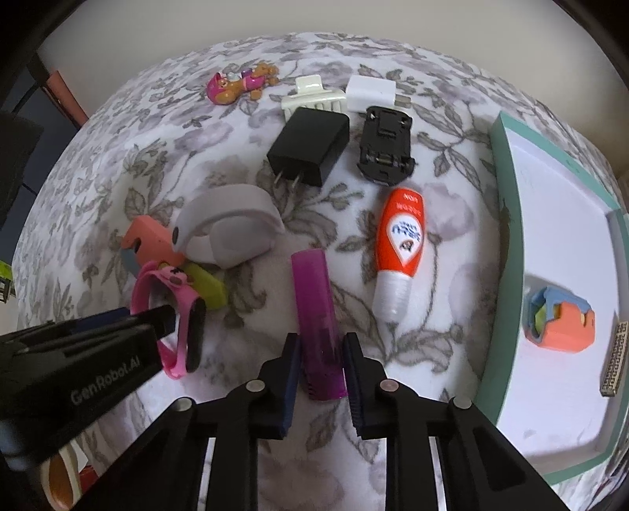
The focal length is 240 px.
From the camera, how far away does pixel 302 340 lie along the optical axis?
0.119m

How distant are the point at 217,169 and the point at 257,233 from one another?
0.284 ft

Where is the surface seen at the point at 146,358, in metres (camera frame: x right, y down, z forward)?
(-0.057, 0.027, 0.063)

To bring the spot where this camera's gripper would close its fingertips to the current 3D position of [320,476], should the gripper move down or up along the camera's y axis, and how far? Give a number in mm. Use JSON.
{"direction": "down", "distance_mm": 75}

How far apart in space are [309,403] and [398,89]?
0.284m

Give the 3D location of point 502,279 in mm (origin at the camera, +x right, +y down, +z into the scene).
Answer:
(113, 1, 119)

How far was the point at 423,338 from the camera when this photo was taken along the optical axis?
0.122 meters

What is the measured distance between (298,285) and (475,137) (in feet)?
0.684

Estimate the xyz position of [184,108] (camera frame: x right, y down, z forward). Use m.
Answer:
(-0.169, -0.211, 0.213)

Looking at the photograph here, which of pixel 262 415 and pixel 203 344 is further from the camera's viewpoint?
pixel 203 344

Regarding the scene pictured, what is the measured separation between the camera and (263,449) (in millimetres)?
110

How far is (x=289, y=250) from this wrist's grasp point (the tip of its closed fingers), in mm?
57

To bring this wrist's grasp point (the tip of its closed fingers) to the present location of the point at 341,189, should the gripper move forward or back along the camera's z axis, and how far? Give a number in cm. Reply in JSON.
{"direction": "forward", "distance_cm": 2.3}

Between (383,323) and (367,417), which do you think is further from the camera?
(383,323)

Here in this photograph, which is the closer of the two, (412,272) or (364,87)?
(412,272)

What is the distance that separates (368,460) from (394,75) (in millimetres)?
351

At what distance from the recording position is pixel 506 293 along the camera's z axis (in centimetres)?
10.9

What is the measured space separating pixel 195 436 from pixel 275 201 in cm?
14.0

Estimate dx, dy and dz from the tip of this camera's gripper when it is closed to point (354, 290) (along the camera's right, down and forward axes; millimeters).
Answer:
(18, -29, 3)

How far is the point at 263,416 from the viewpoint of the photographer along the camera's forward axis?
0.068m

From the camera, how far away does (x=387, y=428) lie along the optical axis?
2.57 inches

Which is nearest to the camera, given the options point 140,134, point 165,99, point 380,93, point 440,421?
point 440,421

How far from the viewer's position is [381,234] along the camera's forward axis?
0.406ft

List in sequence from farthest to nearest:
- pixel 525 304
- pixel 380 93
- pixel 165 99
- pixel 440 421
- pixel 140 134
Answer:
pixel 165 99
pixel 140 134
pixel 380 93
pixel 525 304
pixel 440 421

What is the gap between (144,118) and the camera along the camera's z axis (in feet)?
0.745

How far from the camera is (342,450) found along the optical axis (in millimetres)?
107

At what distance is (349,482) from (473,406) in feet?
0.293
